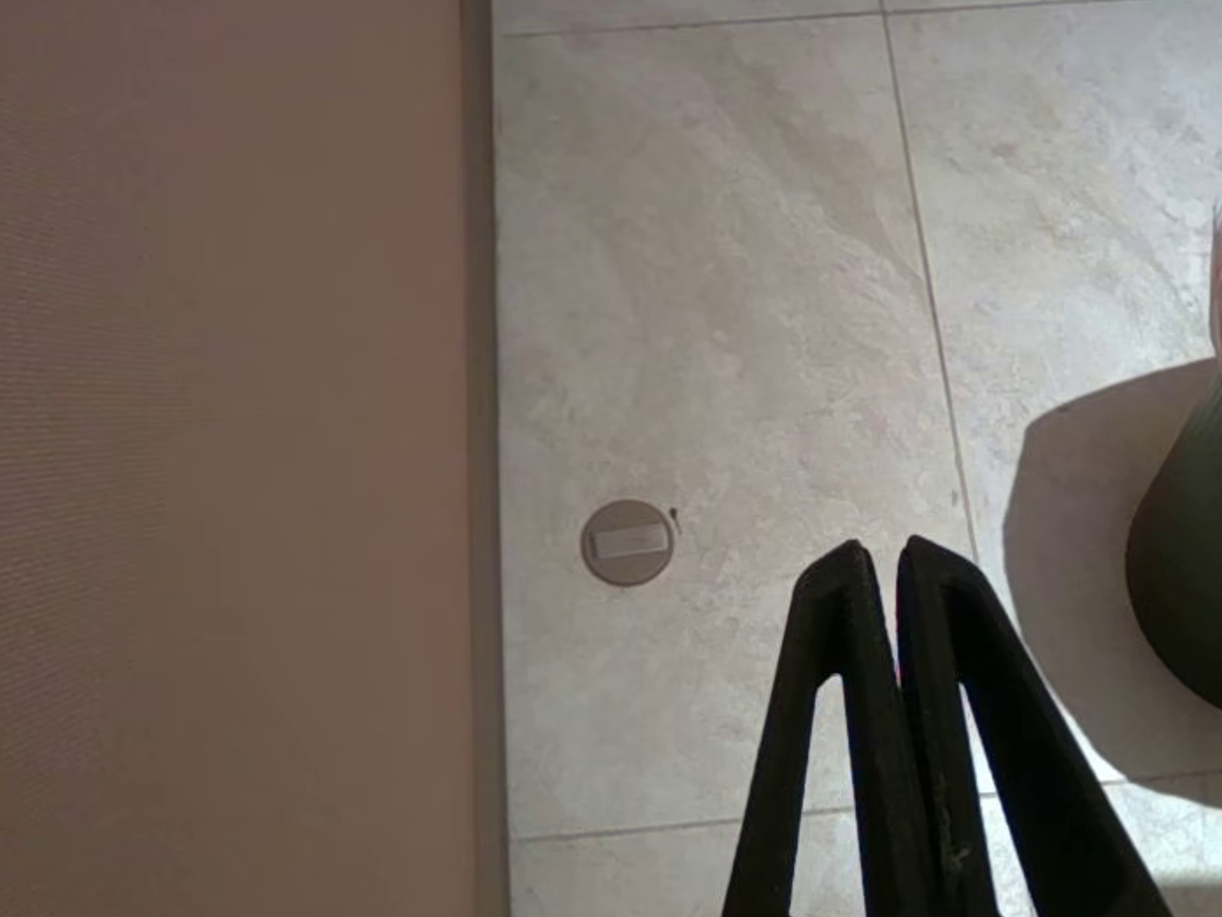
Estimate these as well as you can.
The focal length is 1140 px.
the floor drain span across = 0.057 m.
the floor drain depth (from camera) = 0.731 m.
